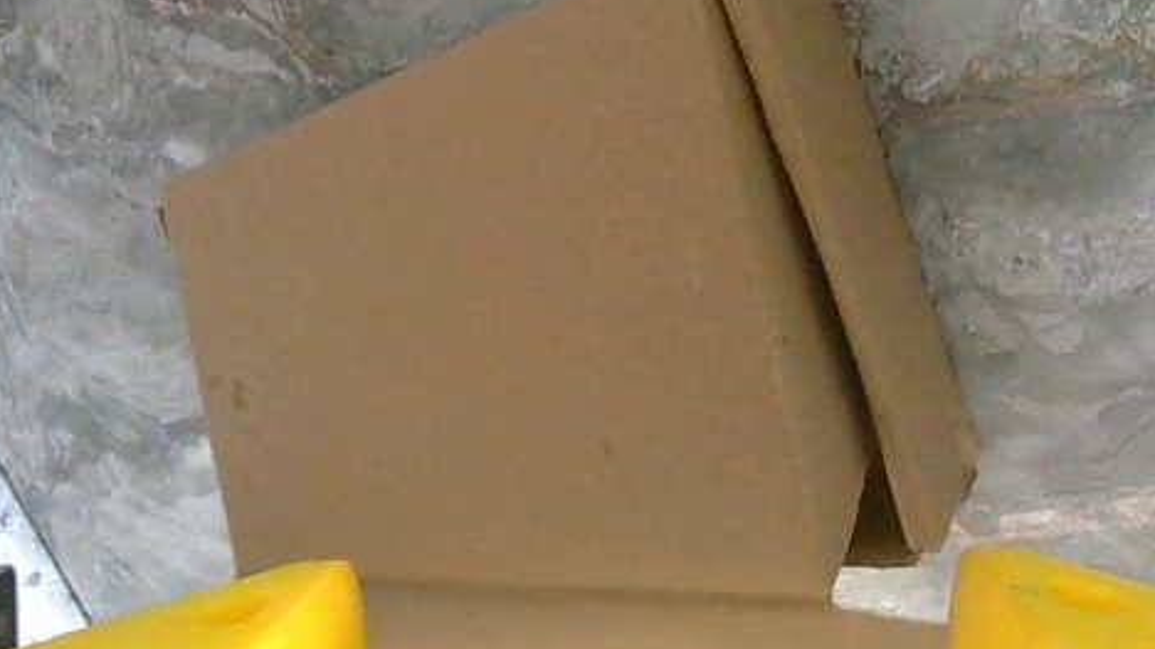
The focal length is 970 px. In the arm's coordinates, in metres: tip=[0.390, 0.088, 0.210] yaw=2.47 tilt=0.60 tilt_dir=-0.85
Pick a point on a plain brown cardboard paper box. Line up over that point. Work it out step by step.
Plain brown cardboard paper box: at (563, 334)
Going straight down, the gripper lands at: (1072, 157)
Error right in the picture ≈ -0.110 m
Error up in the picture ≈ -0.048 m
Picture right, in the arm's axes = (cos(yaw), sin(yaw)) = (cos(2.47), sin(2.47)) = (-0.783, 0.622)
Picture up, in the arm's axes = (-sin(yaw), cos(yaw)) = (-0.622, -0.783)
Move = error right × picture right + error up × picture up = -0.110 × (-0.783, 0.622) + (-0.048) × (-0.622, -0.783) = (0.116, -0.031) m
Goal = tip + move = (0.390, 0.088) + (0.116, -0.031) = (0.506, 0.057) m
Length of the move = √(0.116² + (-0.031)²) = 0.120 m
Lined up already (within 0.02 m)? 0.120 ≥ 0.02, so no
